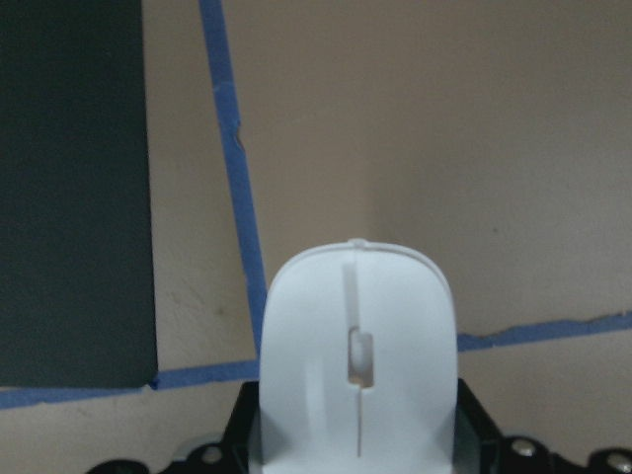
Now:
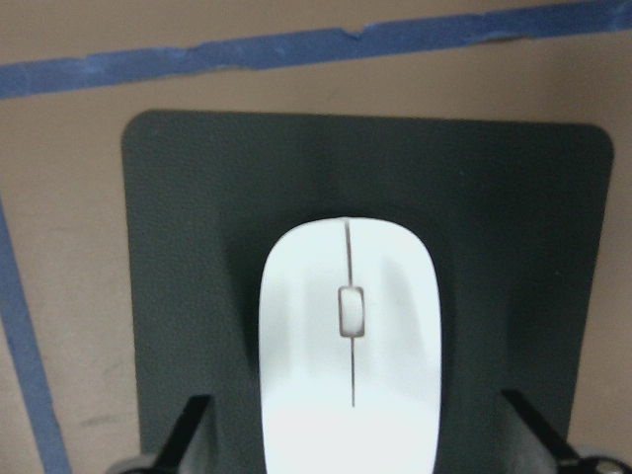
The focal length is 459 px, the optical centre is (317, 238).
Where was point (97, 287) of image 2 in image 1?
out of view
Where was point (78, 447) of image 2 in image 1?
out of view
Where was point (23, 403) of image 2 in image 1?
out of view
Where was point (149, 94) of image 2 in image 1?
out of view
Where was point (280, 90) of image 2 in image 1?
out of view
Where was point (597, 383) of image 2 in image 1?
[228, 228]
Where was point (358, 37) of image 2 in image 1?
out of view
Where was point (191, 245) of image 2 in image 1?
out of view
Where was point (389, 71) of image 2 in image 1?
out of view
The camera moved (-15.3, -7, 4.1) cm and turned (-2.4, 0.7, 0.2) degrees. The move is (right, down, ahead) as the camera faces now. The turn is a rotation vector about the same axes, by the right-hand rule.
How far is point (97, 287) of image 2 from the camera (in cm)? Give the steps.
Same point in image 1: out of view, so can't triangulate
Depth by eye ≈ 15.7 cm
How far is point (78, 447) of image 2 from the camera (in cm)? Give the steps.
Same point in image 1: out of view, so can't triangulate
Depth by eye ≈ 16.8 cm
